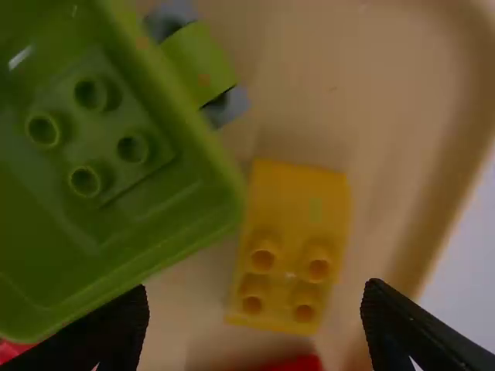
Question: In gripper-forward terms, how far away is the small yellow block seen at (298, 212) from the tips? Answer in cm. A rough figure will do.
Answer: It's 1 cm.

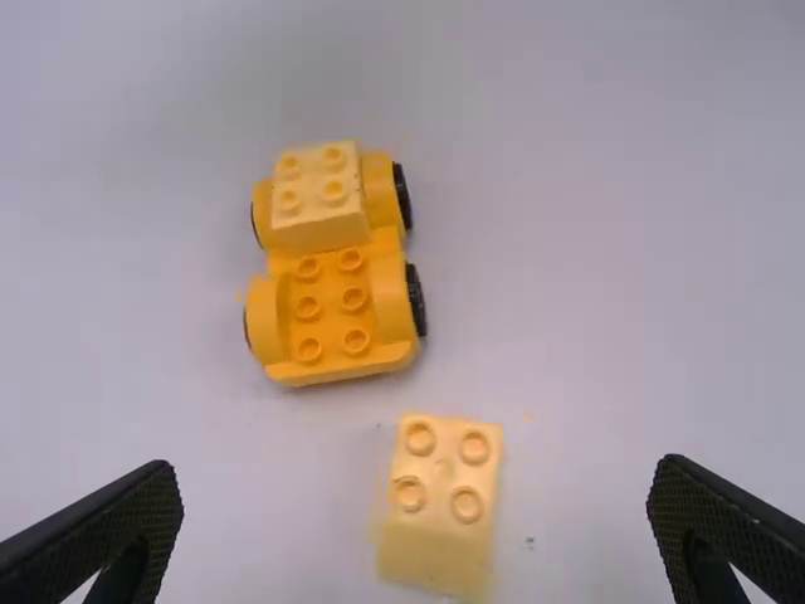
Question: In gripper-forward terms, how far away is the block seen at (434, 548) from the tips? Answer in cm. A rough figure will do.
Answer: It's 2 cm.

